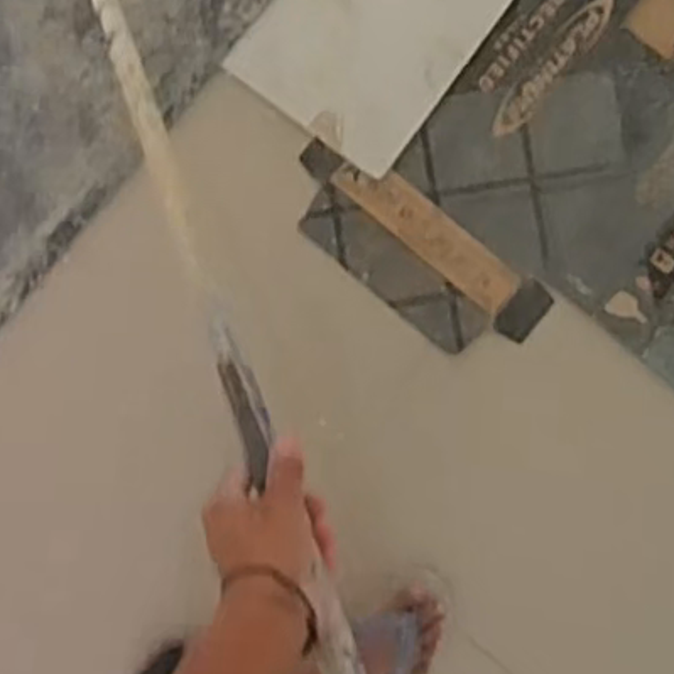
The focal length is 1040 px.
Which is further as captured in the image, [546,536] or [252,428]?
[546,536]

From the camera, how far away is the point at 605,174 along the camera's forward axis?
4.073 ft

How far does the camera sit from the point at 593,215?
1245 mm

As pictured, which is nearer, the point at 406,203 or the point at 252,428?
the point at 252,428

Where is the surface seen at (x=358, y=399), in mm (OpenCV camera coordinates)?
(26, 72, 1258)

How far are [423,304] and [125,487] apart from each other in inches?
16.25

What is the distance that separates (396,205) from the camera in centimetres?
123.2

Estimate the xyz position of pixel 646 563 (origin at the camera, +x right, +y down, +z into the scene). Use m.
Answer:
(0.362, 0.262, 1.256)

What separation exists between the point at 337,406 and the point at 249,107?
14.66 inches

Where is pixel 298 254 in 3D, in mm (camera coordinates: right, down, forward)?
(-47, -100, 1242)

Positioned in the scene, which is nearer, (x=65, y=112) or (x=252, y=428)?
(x=252, y=428)

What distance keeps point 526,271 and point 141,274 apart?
1.504 feet

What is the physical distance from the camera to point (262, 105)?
4.008ft

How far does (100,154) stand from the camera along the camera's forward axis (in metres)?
1.21

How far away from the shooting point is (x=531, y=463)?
48.64 inches

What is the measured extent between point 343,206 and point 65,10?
0.40m

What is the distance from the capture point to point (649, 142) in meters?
1.24

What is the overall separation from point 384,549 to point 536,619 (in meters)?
0.19

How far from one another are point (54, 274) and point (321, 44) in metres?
0.42

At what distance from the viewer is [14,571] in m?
1.26

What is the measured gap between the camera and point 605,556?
1248 mm
